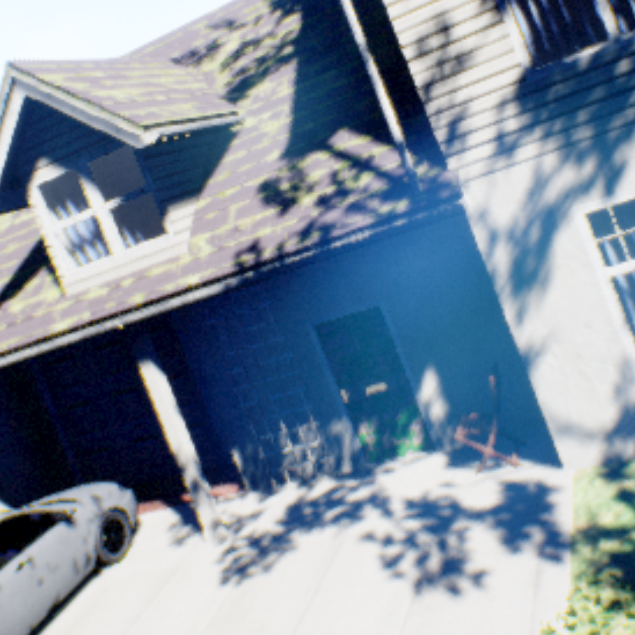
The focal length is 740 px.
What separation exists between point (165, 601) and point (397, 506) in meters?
3.05

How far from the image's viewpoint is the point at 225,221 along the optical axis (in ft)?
32.6

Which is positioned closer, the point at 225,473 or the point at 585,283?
the point at 585,283

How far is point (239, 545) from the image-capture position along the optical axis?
1060 centimetres

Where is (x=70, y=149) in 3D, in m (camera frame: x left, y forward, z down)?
(3.43, 10.13, -2.38)

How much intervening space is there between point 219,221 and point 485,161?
3781mm

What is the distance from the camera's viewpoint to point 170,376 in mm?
13696

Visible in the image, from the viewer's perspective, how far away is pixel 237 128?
1103cm

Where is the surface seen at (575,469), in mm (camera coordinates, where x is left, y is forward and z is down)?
(-2953, 8897, 1628)

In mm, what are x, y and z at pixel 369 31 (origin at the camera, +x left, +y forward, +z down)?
(-783, 10597, -4358)

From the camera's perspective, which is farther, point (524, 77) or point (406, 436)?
point (406, 436)

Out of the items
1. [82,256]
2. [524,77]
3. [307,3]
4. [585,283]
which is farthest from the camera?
[307,3]

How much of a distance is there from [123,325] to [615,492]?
6.15m

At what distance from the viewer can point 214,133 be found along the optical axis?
10832 millimetres

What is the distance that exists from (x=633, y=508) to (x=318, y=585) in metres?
3.45

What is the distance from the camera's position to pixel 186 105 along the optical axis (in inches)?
410

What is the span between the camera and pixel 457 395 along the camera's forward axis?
1047cm

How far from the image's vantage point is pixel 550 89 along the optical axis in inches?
297

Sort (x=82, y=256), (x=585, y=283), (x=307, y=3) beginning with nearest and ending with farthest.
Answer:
1. (x=585, y=283)
2. (x=82, y=256)
3. (x=307, y=3)

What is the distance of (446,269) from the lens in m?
9.93

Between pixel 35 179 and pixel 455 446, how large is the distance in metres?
6.96

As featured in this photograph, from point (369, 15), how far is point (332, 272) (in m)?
4.08

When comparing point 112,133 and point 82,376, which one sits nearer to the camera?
point 112,133
